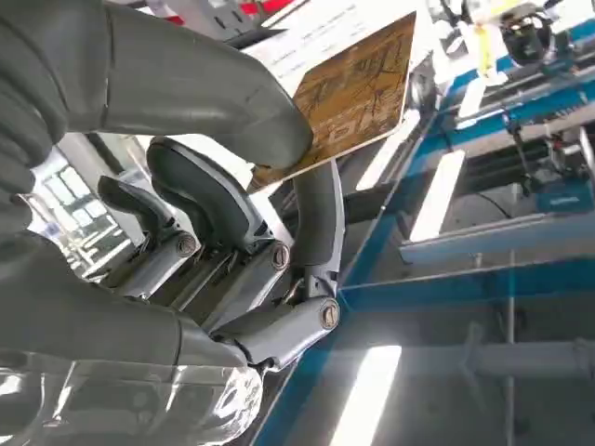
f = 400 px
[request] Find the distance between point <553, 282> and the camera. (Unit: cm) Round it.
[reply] around 203 centimetres
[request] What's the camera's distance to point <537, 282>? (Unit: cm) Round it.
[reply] around 206 centimetres
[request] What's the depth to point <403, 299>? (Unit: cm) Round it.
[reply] around 250 centimetres
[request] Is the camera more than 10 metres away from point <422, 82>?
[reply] no
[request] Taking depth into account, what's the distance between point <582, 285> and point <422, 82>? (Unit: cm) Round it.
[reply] around 397 centimetres
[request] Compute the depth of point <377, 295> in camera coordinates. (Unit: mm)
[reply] around 2576 millimetres
